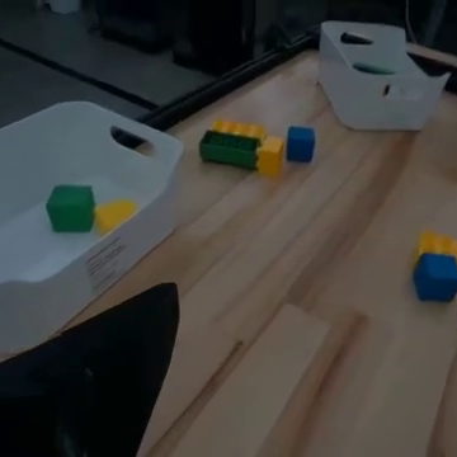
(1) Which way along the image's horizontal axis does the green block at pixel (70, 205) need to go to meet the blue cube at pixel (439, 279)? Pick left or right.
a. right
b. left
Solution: a
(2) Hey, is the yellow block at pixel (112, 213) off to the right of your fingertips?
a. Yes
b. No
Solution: b
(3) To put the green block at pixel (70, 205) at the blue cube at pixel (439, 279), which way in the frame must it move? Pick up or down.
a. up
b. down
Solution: b
